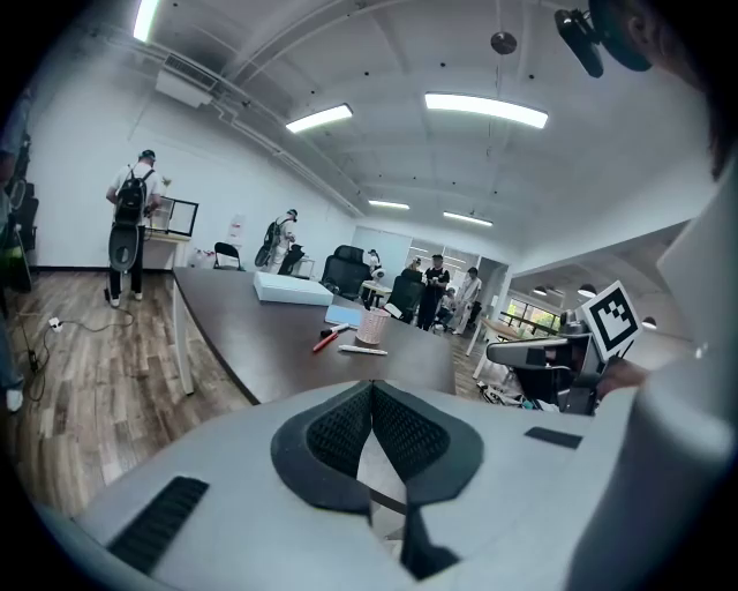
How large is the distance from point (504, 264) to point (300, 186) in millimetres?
6415

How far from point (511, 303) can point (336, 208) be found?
6.427m

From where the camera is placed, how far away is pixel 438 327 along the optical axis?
14.655ft

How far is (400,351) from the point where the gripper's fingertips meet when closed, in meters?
0.473

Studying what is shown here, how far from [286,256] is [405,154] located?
346.6cm

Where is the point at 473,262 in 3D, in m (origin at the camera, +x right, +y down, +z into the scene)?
(3.144, -0.995, 4.835)

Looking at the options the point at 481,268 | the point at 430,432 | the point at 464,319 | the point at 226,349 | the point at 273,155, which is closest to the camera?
the point at 430,432

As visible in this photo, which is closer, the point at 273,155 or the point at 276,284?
the point at 276,284

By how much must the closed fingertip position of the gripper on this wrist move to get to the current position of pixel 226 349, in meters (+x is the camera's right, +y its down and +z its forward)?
(-0.294, 0.054, 0.170)

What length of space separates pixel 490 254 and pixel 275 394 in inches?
233.99

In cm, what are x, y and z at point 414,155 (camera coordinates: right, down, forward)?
(98.4, -312.9, 322.1)

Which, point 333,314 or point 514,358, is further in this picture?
point 333,314

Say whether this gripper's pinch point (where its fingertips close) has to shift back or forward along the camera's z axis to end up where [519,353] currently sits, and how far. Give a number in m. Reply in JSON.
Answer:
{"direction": "forward", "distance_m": 0.054}

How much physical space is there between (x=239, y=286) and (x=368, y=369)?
0.646 m

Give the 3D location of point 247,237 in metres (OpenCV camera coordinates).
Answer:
(-2.565, -1.209, 3.097)

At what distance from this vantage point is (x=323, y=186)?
4035 millimetres

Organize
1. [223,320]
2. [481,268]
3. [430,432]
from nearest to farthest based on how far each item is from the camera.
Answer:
1. [430,432]
2. [223,320]
3. [481,268]

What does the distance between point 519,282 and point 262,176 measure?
7.594 m

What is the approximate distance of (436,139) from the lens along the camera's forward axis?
8.437 ft

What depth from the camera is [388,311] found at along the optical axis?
2.345m

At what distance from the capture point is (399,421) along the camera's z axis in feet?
0.257

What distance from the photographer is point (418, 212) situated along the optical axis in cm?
529.3

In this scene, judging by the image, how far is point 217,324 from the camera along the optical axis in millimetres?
339

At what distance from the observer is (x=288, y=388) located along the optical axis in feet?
0.847

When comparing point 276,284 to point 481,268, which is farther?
point 481,268

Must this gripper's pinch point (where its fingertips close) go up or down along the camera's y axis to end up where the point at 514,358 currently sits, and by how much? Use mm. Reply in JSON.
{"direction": "down", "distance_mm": 23}

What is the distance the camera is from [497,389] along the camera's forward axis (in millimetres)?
1866
